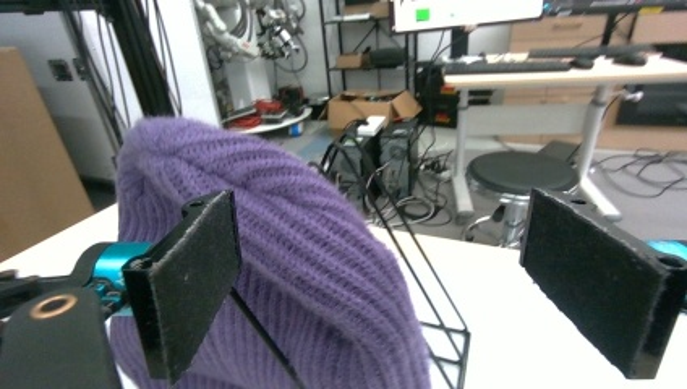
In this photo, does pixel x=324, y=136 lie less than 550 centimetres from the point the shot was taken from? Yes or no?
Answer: yes
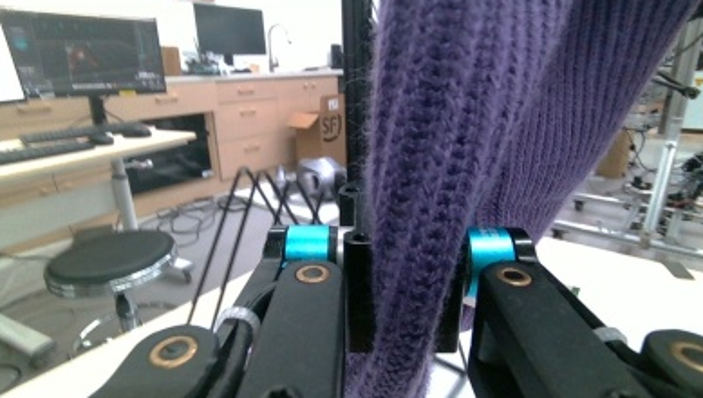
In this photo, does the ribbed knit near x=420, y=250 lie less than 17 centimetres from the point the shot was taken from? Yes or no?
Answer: yes
